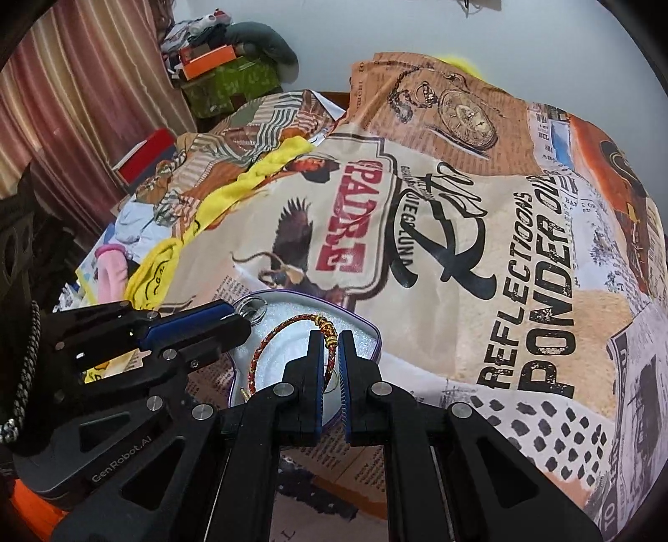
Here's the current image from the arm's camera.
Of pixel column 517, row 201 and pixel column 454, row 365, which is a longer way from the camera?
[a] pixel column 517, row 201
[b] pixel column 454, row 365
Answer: [a] pixel column 517, row 201
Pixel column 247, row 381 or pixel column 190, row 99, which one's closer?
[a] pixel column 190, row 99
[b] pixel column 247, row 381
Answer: [b] pixel column 247, row 381
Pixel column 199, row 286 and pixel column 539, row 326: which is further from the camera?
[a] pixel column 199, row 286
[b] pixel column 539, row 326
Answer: [a] pixel column 199, row 286
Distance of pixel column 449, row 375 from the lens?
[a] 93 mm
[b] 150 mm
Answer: [b] 150 mm
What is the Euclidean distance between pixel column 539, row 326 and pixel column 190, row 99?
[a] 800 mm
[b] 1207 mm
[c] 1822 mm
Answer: [c] 1822 mm
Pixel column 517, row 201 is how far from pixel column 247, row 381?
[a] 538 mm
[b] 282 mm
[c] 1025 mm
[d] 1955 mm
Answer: [b] 282 mm
